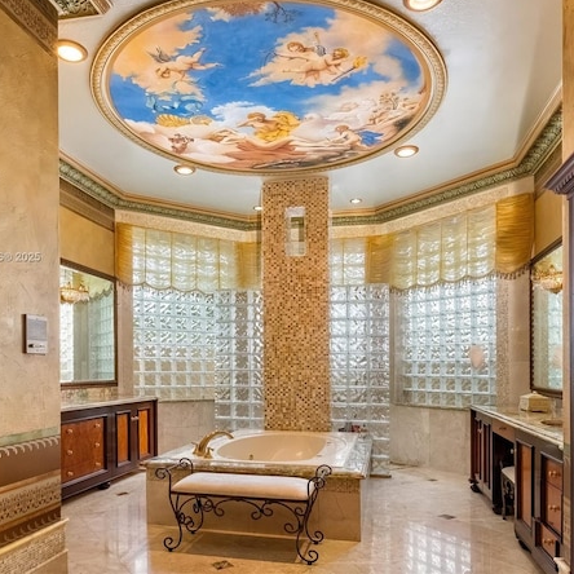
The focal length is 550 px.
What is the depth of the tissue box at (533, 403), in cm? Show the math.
Opposite edges: (519, 401), (551, 403)
Physical span ≈ 24.4 cm
Span in pixels = √((551 - 519)² + (403 - 401)²) = 32 px
Distance from the camera = focal length × physical span / span in pixels = 550 × 24.4 / 32 = 419.4 cm
